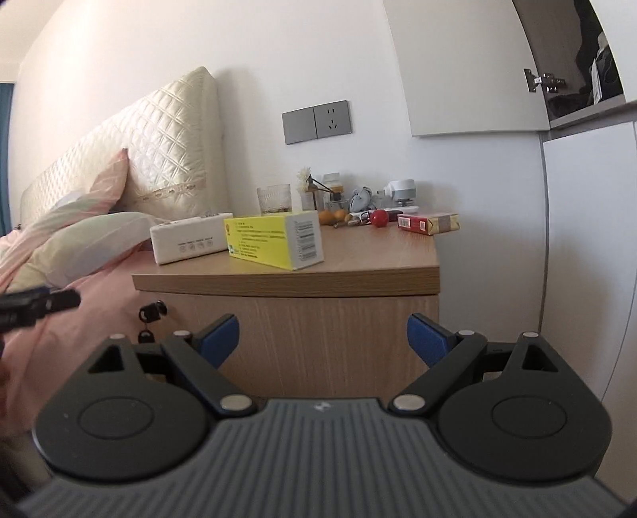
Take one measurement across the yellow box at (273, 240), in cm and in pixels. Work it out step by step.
Physical span ≈ 5.2 cm
Endpoints: (271, 214), (276, 266)
Span in pixels = sqrt((276 - 271)^2 + (266 - 214)^2) = 52 px
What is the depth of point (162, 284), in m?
0.339
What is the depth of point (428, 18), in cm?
51.6
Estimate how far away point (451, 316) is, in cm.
69.4
